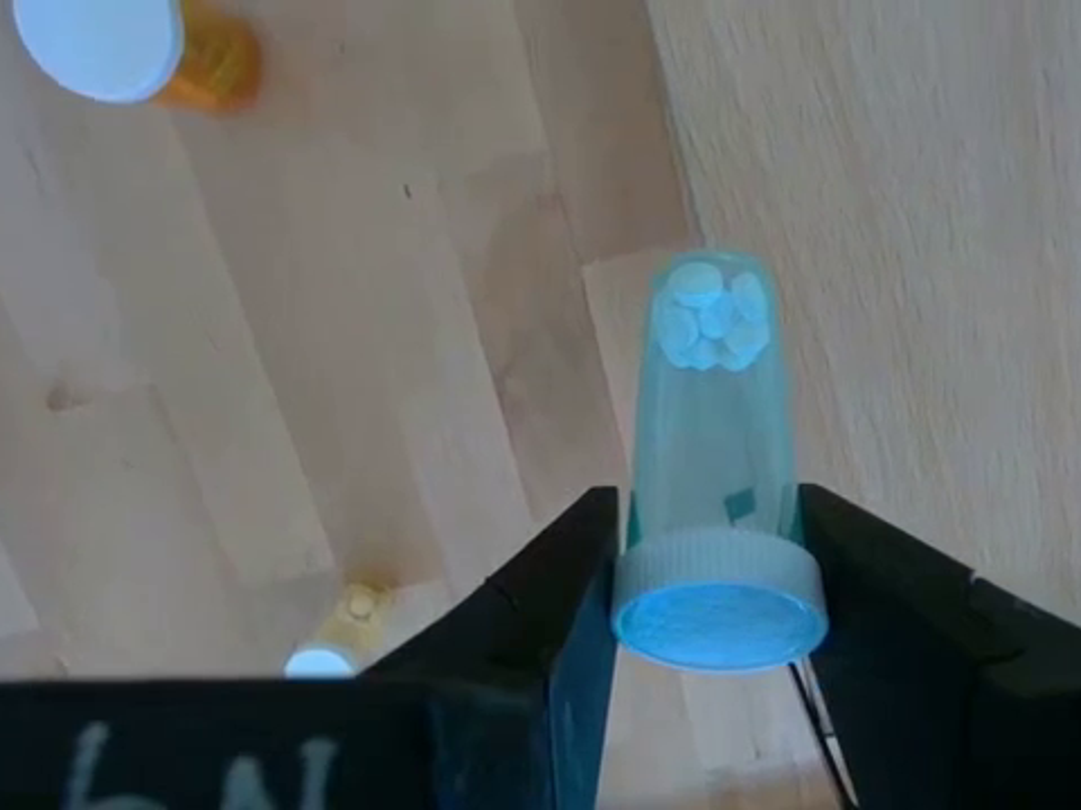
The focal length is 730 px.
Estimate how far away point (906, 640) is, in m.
0.071
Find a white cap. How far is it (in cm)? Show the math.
Position in the image: (106, 43)
Endpoints: (28, 51), (181, 51)
Apparent size = 181 - 28 = 153 px
Real size ~ 4.4 cm
Depth = focal length * real size / apparent size = 730 * 4.4 / 153 = 21.0 cm
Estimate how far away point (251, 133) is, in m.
0.286
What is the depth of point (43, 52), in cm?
21.8
